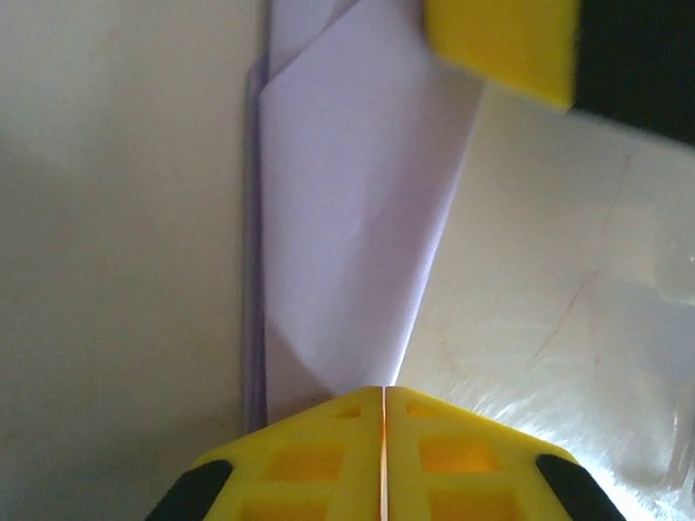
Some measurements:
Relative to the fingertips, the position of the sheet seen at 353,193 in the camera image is higher.
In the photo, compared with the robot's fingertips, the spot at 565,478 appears lower.
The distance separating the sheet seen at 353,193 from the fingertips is 4.5 cm.
